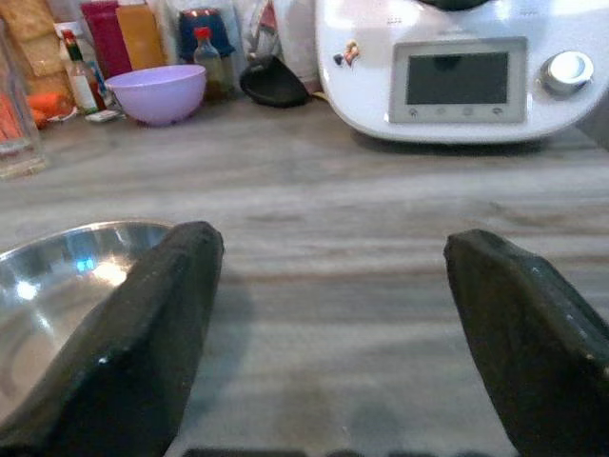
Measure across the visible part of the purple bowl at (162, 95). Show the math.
Real size ≈ 11.5 cm
Endpoints: (119, 102), (204, 89)
Size in pixels = √((204 - 119)² + (102 - 89)²) = 86 px
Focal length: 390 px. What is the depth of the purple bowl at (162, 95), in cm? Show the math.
Depth = focal length × real size / size in pixels = 390 × 11.5 / 86 = 52.2 cm
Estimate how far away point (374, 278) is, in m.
0.232
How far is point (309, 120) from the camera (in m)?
0.511
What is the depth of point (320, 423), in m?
0.159
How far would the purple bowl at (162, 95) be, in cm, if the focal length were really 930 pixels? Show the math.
Depth = focal length × real size / size in pixels = 930 × 11.5 / 86 = 124.4 cm
